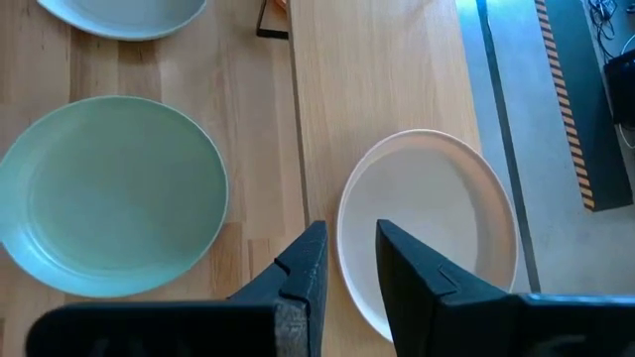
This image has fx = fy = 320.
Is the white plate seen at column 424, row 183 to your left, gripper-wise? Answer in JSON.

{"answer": false}

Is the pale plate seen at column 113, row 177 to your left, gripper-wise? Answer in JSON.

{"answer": true}

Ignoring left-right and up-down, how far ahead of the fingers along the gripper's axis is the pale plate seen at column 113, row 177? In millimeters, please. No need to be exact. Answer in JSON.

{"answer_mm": 217}

